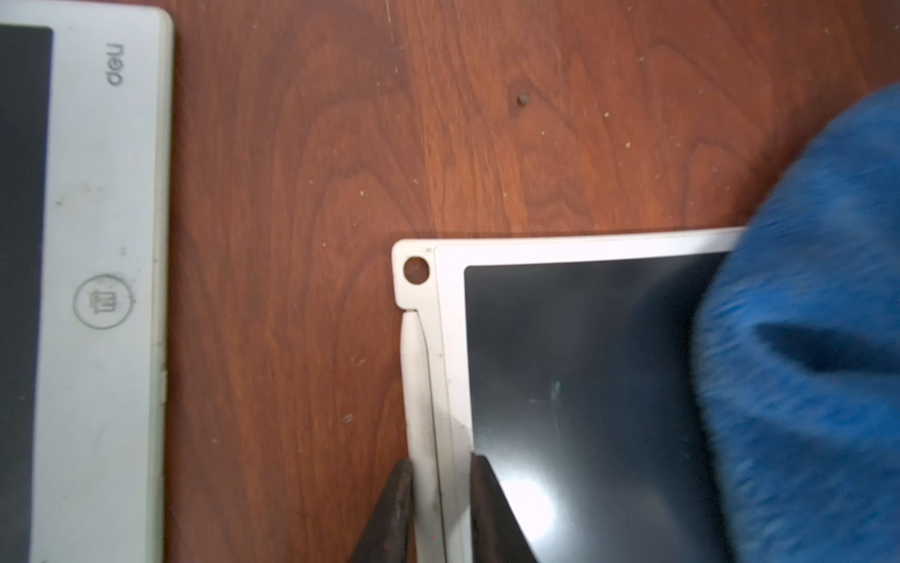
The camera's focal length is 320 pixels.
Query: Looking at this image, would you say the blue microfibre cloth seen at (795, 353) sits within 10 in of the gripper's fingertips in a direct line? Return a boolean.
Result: true
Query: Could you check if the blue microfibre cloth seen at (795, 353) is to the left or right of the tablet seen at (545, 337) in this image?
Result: right
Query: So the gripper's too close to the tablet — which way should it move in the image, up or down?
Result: down
